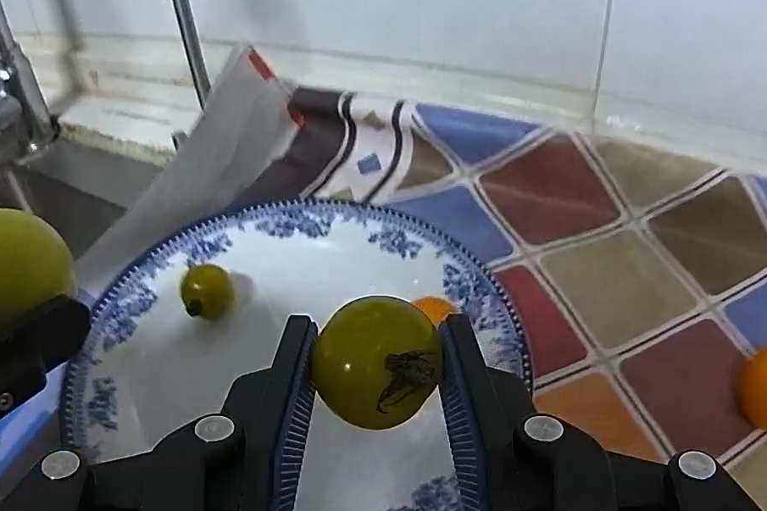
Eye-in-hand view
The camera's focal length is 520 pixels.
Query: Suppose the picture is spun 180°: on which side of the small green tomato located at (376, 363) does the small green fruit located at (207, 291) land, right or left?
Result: right
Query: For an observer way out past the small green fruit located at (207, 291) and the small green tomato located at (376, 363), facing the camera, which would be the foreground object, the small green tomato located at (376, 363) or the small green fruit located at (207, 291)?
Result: the small green fruit
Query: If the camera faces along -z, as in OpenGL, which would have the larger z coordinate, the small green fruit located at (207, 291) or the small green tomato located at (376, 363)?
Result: the small green tomato
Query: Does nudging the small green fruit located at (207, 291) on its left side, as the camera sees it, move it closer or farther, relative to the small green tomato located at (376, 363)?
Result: closer
